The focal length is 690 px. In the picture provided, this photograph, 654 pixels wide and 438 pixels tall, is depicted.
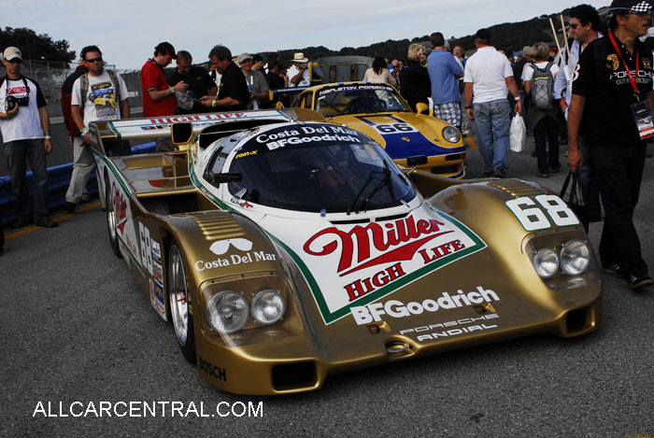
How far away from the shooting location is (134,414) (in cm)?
302

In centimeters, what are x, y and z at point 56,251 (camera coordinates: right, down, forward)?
(-246, 30, 627)

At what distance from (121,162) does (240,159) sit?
198 cm

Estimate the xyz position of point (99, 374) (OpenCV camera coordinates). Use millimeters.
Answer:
(-1148, 783, 3484)

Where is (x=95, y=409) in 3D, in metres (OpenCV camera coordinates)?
(-1.03, 0.85, 3.08)

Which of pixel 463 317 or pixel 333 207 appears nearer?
pixel 463 317

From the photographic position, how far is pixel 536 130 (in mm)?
8656

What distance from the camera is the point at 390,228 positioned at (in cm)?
399

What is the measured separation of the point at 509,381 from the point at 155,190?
2.87 m

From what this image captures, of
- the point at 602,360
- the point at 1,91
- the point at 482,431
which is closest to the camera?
the point at 482,431

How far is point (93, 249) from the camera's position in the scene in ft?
20.6

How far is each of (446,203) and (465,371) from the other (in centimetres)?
149

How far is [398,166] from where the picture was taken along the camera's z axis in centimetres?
476

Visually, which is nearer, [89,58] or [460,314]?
[460,314]

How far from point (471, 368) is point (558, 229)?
102cm

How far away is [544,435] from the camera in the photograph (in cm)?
263

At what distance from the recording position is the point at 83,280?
5.30 metres

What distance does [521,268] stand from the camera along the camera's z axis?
371 centimetres

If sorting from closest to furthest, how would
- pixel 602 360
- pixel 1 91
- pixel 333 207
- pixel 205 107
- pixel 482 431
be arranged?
pixel 482 431 < pixel 602 360 < pixel 333 207 < pixel 1 91 < pixel 205 107

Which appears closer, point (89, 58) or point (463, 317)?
point (463, 317)

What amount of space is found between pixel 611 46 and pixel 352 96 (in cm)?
530

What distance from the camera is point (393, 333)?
127 inches

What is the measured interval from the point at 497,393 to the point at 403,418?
1.53 feet
